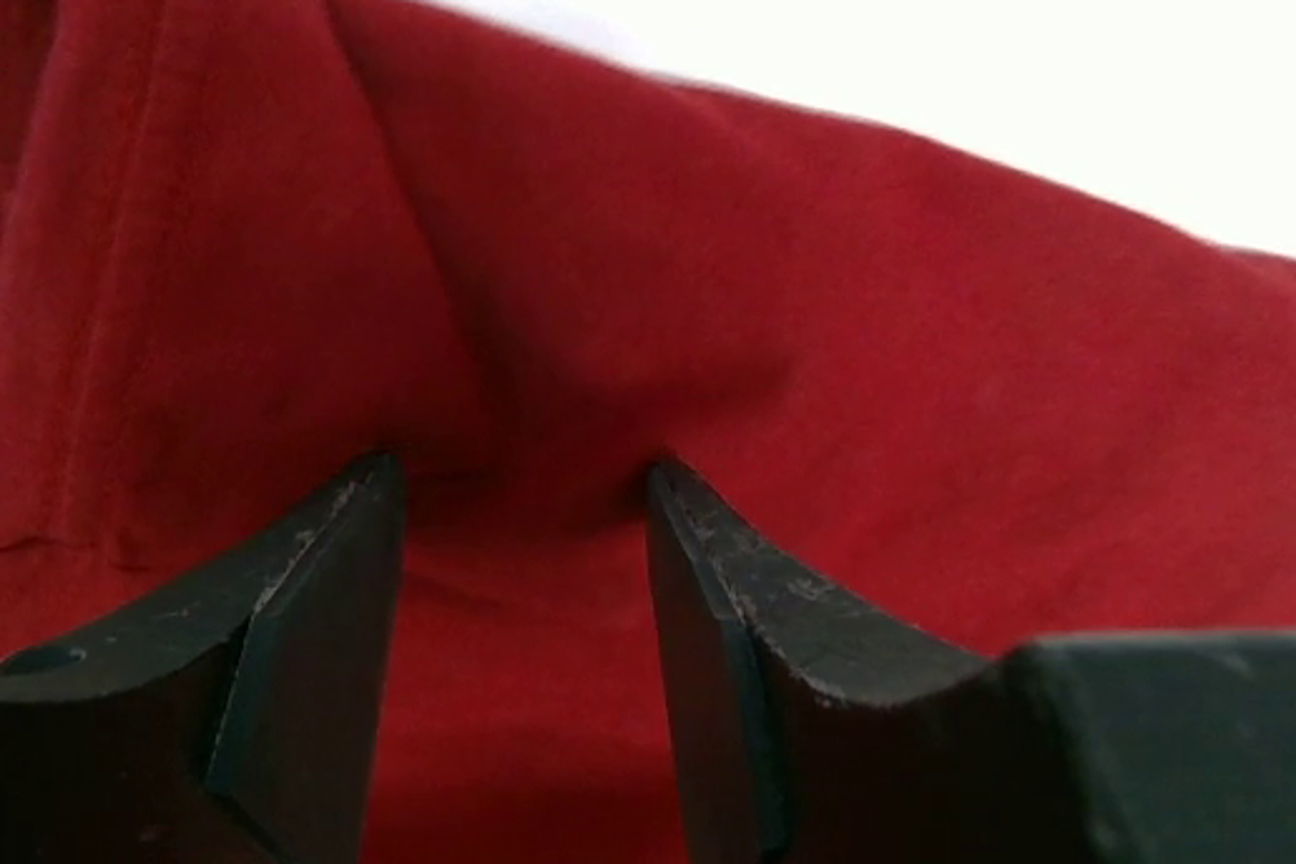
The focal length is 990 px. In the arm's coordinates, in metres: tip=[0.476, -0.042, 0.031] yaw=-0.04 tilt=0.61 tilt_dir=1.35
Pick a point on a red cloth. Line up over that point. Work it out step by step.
Red cloth: pixel (209, 217)
Spot straight below the gripper: (525, 467)
Error right in the image ≈ -0.040 m
Error up in the image ≈ 0.040 m
Image right, in the arm's axes = (cos(yaw), sin(yaw)) = (cos(-0.04), sin(-0.04)) = (0.999, -0.040)
Image up, in the arm's axes = (-sin(yaw), cos(yaw)) = (0.040, 0.999)
Move = error right × image right + error up × image up = -0.040 × (0.999, -0.040) + 0.040 × (0.040, 0.999) = (-0.038, 0.042) m
New position = tip + move = (0.476, -0.042) + (-0.038, 0.042) = (0.438, 0.000) m
Distance to move = √((-0.038)² + 0.042²) = 0.057 m
Lined up already (within 0.02 m)? 0.057 ≥ 0.02, so no
